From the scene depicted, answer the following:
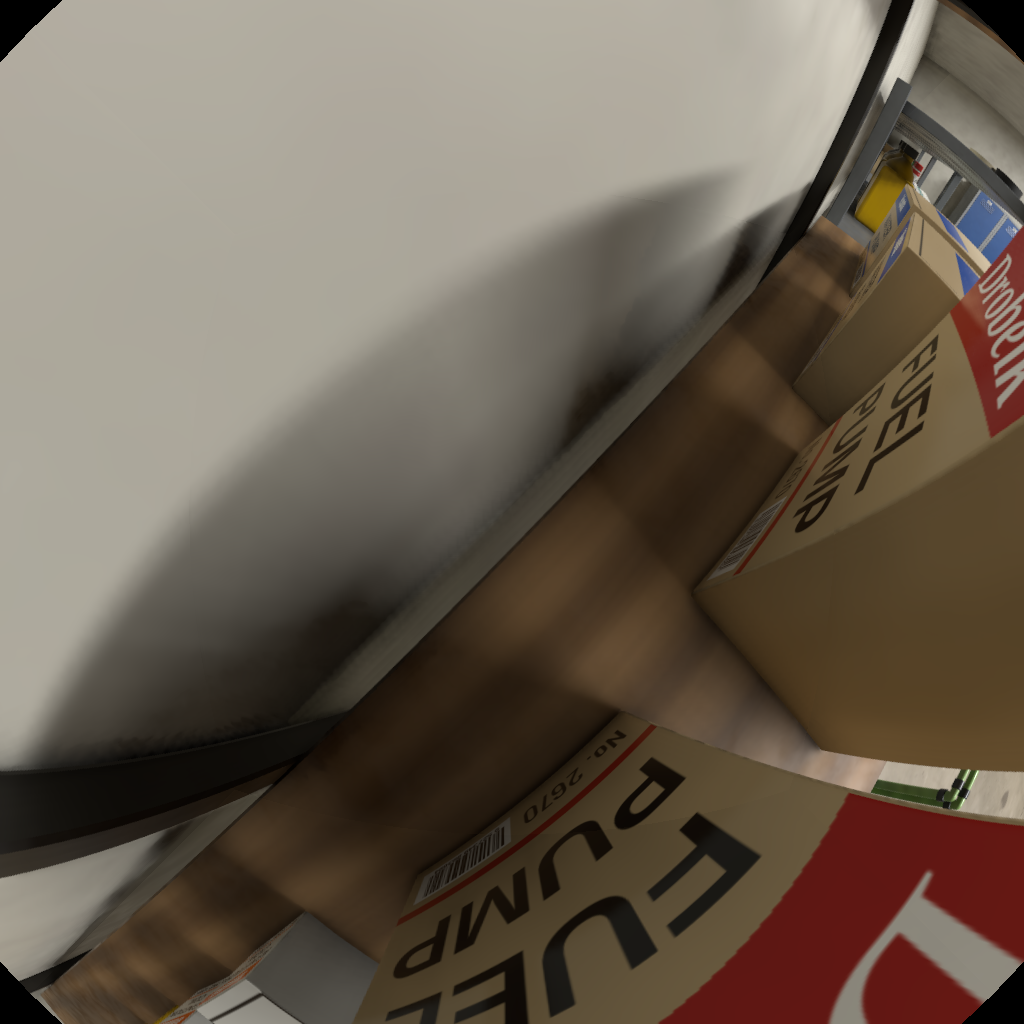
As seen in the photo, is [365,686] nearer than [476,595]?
No

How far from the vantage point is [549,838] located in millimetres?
102

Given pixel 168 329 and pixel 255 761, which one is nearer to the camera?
pixel 168 329

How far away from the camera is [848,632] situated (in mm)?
102

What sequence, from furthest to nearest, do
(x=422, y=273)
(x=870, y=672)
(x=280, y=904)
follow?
1. (x=280, y=904)
2. (x=870, y=672)
3. (x=422, y=273)

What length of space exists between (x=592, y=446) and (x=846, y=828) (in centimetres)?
27.6

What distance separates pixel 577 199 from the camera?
75mm

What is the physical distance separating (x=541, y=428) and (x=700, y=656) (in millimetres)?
133

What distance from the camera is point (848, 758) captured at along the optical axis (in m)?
0.152

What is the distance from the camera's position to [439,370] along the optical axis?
0.291ft

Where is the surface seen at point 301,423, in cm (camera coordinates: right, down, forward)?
(-3.8, -1.6, 6.6)

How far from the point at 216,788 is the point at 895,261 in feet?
1.257

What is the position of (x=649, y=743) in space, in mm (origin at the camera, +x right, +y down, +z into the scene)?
(46, 77, 117)

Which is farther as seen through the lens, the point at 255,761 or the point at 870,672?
the point at 255,761

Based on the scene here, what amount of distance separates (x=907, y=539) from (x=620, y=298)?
125mm

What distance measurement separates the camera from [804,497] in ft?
0.458

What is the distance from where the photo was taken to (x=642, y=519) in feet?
0.659

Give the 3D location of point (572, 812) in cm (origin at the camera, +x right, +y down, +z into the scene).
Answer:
(2.0, 10.0, 11.0)

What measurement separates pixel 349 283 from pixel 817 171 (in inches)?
21.23

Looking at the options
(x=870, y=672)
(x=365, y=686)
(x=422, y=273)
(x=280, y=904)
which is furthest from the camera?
(x=365, y=686)

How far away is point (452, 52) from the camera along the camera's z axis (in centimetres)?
3.0

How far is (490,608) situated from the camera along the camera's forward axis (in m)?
0.185

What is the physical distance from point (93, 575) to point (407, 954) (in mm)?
134
